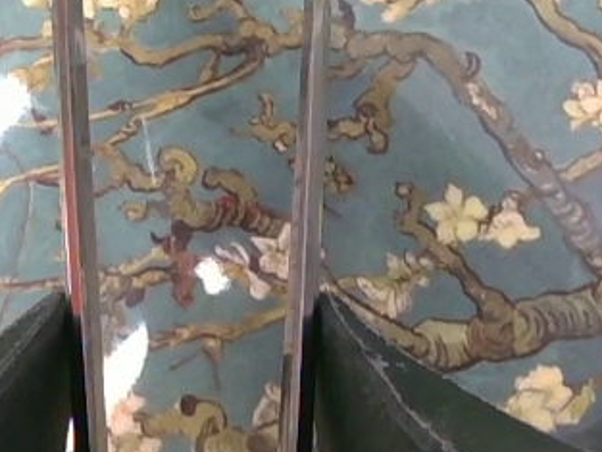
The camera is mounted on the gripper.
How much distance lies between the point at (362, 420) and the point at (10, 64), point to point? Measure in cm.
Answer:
It's about 15.5 centimeters.
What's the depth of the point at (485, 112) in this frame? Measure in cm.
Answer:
It's 21.0 centimeters away.
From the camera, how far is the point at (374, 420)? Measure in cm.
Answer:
The depth is 9.6 centimeters.
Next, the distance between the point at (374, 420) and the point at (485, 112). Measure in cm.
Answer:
It comes to 13.3 centimeters.
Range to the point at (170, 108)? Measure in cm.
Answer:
About 20.6 centimeters.
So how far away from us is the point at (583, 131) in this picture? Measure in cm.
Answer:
It's 21.2 centimeters away.
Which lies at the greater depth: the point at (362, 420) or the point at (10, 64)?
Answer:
The more distant is the point at (10, 64).
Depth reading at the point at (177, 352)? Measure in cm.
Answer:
About 20.3 centimeters.
